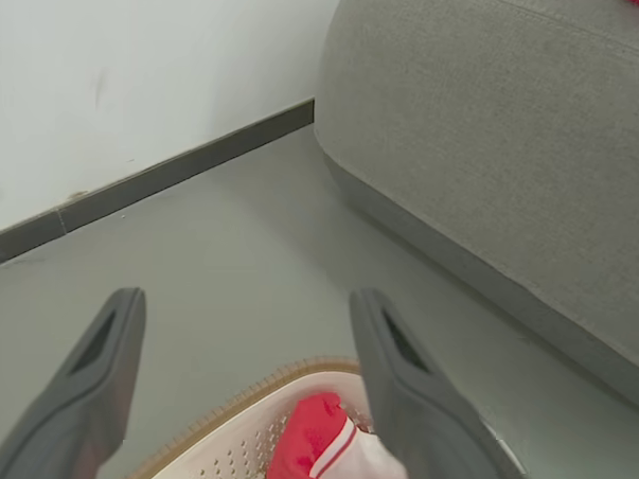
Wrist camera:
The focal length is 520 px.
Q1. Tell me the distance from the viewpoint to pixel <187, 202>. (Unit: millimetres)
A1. 788mm

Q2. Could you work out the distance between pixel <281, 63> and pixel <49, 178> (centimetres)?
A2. 40cm

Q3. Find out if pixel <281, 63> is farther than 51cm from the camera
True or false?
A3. true

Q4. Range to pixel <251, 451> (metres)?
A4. 0.41m

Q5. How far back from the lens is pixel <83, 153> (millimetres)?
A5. 675mm

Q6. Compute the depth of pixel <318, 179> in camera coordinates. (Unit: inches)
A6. 33in

